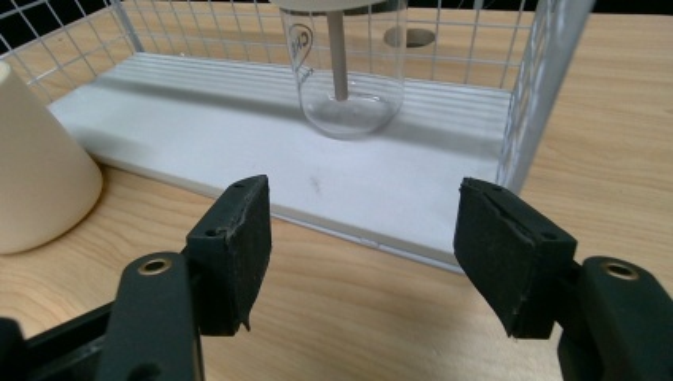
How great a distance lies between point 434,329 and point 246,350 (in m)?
0.087

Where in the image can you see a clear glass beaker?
(346, 67)

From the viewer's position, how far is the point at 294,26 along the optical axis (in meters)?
0.193

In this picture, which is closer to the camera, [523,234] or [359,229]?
[523,234]

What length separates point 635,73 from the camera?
0.274m

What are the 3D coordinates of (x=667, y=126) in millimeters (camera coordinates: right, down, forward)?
(221, -43, 228)

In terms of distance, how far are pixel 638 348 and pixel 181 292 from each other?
0.235 feet

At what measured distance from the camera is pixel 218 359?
0.518 ft

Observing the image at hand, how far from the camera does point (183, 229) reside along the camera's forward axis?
215mm

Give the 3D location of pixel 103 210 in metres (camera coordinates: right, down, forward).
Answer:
(-0.160, 0.014, 0.236)

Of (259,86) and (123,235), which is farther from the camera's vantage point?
(259,86)

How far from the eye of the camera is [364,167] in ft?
0.690

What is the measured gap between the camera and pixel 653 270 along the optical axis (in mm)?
162

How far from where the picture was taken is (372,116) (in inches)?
8.85

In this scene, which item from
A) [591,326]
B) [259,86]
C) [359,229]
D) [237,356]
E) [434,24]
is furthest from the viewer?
[434,24]

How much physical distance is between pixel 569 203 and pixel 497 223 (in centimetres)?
14.5

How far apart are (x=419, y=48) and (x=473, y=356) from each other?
0.289 m

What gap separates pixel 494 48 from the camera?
329mm
